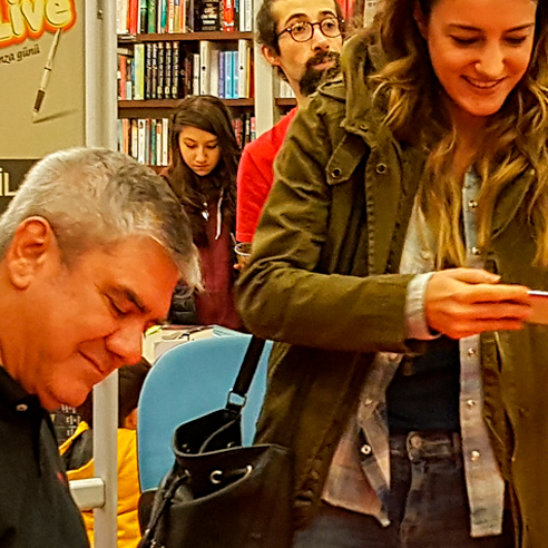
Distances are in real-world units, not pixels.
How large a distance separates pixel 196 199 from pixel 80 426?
9.19 ft

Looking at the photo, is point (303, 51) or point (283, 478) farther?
point (303, 51)

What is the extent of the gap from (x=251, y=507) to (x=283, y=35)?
2488 mm

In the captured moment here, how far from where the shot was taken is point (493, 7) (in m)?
2.44

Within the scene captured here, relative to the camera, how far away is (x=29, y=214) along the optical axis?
1879 millimetres

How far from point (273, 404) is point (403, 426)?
0.19 metres

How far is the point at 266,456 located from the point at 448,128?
607 mm

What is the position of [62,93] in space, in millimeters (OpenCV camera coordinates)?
(-433, -371, 3398)

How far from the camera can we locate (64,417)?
3.64 meters

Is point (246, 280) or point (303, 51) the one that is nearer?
point (246, 280)

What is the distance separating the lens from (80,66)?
341 cm

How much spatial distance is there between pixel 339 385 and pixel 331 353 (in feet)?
0.16

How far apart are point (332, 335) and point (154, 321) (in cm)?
45

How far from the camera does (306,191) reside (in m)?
2.49

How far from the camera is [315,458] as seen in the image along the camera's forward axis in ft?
7.81

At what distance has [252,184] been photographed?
443cm

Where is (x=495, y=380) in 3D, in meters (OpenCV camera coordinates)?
(0.32, 0.15, 2.42)

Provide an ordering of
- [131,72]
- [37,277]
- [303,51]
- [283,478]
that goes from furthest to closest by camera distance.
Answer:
[131,72], [303,51], [283,478], [37,277]

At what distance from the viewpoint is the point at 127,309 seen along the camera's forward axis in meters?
1.89

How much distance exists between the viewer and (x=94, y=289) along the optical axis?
1871mm

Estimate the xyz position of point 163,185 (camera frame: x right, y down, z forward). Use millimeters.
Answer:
(-129, -103, 1939)

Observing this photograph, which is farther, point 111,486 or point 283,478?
point 111,486

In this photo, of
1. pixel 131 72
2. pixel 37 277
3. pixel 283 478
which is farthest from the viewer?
pixel 131 72
